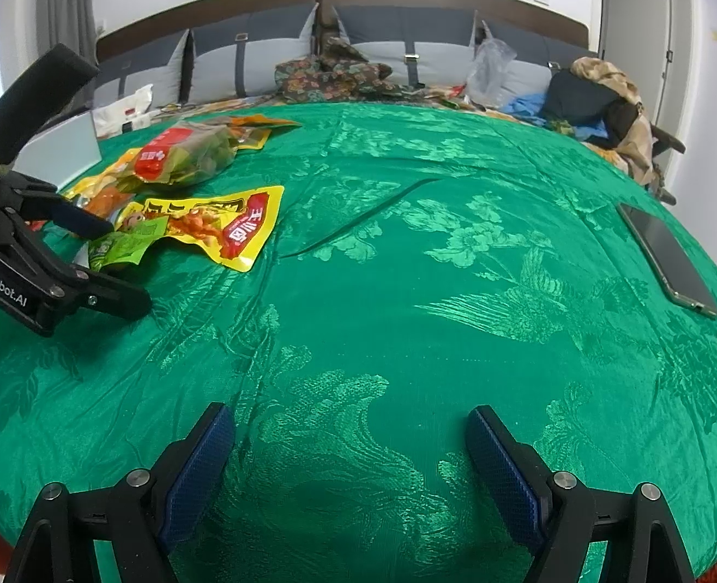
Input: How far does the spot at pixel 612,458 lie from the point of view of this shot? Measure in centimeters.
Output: I'd say 9.4 centimeters.
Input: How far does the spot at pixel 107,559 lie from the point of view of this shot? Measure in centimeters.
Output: I'd say 6.1 centimeters.
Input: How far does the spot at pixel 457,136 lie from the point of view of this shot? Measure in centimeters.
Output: I'd say 39.9 centimeters.
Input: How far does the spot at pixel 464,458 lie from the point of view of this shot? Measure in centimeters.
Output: I'd say 10.1 centimeters.
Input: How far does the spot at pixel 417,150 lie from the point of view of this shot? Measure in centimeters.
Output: I'd say 33.2 centimeters.
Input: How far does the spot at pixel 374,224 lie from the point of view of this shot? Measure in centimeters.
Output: I'd say 21.1 centimeters.
